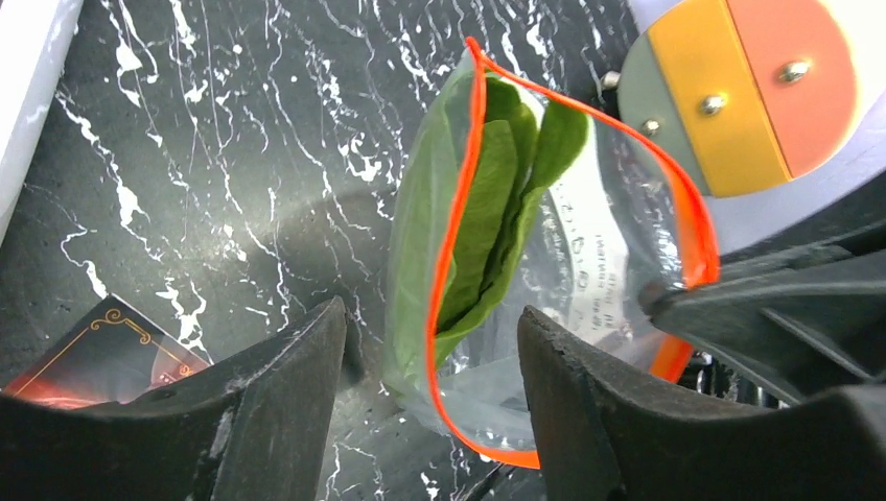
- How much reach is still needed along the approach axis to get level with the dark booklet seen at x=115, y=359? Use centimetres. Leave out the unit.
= 5.1
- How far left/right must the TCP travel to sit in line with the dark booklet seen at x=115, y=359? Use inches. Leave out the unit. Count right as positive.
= -8.1
